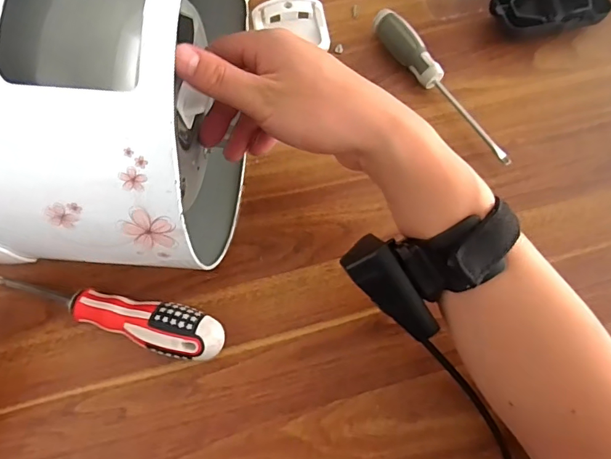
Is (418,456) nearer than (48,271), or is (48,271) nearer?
(418,456)

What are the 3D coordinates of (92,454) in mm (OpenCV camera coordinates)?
(-149, 157, 325)

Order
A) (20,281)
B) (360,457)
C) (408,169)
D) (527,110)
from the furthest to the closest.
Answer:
(527,110), (20,281), (360,457), (408,169)

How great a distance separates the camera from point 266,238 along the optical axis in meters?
0.379

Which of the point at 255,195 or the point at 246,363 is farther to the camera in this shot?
the point at 255,195

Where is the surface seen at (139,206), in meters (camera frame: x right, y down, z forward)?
(-0.080, -0.011, 0.221)

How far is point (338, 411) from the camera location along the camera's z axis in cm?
33.6

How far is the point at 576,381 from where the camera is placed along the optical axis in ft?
0.815

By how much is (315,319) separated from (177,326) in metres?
0.104

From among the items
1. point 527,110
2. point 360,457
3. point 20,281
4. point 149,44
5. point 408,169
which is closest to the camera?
point 149,44

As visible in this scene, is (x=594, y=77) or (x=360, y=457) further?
(x=594, y=77)

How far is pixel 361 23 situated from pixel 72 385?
1.347 ft

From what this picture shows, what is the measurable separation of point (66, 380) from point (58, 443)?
0.042 m

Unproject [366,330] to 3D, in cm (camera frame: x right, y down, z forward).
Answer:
(4.7, 7.8, 35.5)

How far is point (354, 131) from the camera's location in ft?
0.819

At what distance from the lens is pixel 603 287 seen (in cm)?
37.0

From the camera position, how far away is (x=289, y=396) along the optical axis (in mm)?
339

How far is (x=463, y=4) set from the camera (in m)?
0.463

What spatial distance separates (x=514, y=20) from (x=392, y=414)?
14.77 inches

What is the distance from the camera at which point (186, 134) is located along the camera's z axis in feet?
0.959

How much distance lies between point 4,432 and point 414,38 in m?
0.458

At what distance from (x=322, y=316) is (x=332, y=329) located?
1.2 centimetres

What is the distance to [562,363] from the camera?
25.1 cm
